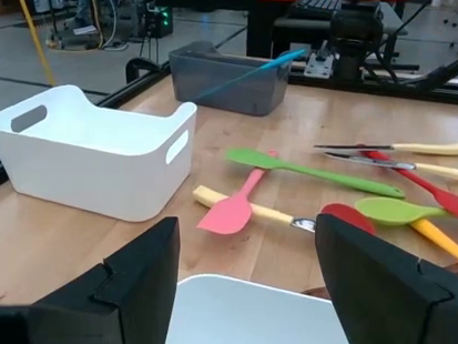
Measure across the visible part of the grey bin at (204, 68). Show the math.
Actual size ≈ 19.1 cm
Edge pixels: (170, 66), (285, 89)
Size in pixels = √((285 - 170)² + (89 - 66)²) = 117 px
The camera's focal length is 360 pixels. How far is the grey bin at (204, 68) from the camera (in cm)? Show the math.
Depth = focal length × actual size / size in pixels = 360 × 19.1 / 117 = 58.8 cm
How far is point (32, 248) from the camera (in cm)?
31.3
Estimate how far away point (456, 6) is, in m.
3.798
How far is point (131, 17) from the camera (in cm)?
373.8
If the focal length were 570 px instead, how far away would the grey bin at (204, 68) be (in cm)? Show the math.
Depth = focal length × actual size / size in pixels = 570 × 19.1 / 117 = 93.1 cm
